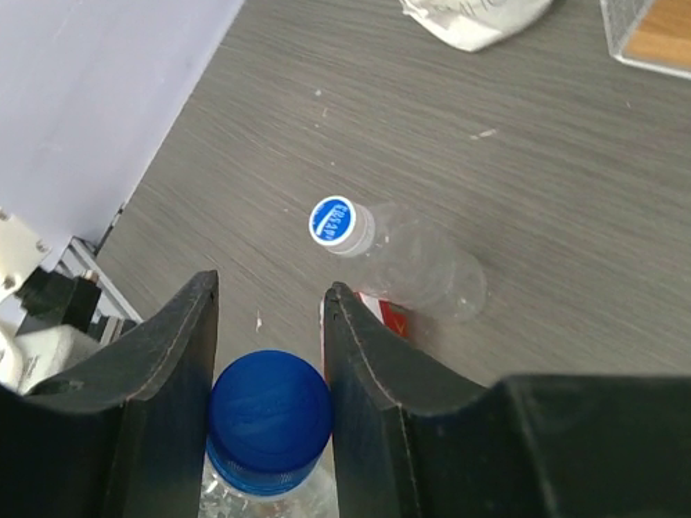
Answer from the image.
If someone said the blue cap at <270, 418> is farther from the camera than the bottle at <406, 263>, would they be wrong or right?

Wrong.

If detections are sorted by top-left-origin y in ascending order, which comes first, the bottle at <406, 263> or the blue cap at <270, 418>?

The bottle.

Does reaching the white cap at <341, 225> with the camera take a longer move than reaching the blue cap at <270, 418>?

Yes.

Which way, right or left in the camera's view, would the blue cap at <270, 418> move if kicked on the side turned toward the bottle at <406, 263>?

Left.

